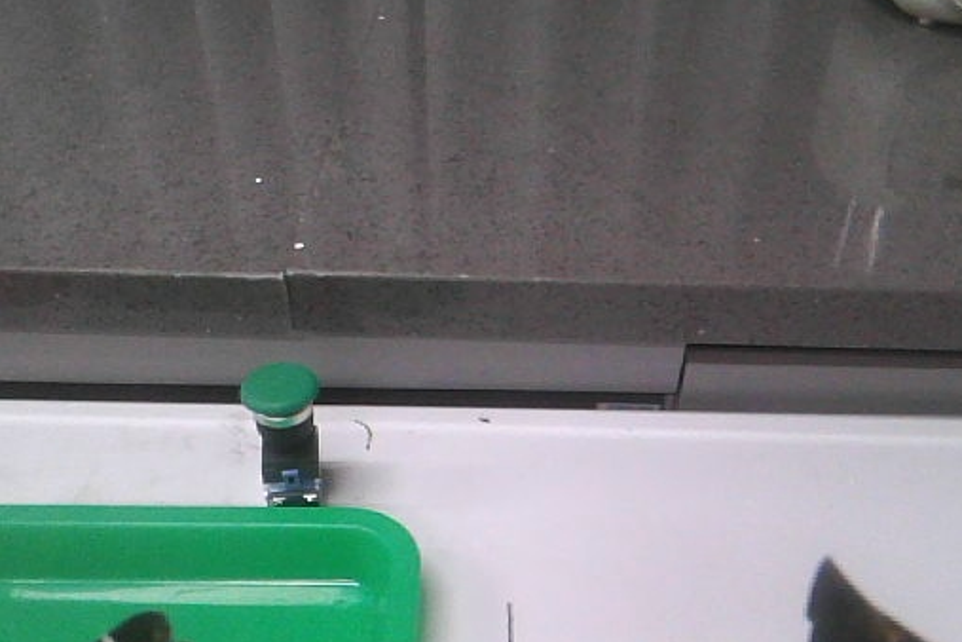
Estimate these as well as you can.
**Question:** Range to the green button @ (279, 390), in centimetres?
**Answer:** 45.7 cm

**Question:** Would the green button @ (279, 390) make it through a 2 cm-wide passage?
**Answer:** No

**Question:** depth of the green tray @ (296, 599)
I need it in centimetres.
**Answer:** 45.1 cm

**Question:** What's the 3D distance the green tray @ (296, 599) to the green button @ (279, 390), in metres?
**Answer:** 0.101 m

